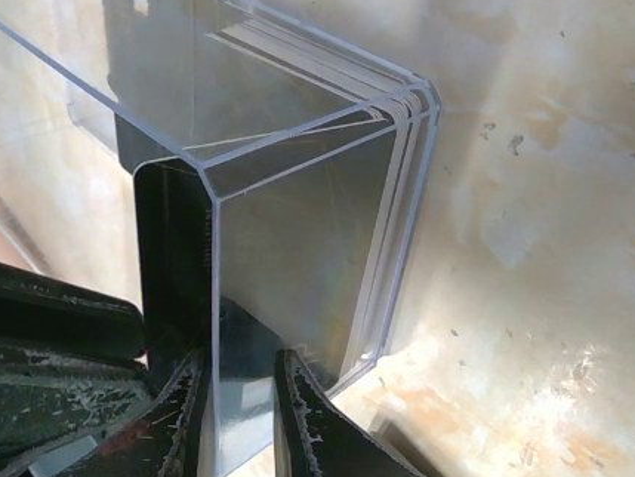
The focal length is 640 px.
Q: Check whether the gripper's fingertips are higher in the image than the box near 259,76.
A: No.
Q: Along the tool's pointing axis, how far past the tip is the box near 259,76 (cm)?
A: 7.3 centimeters.
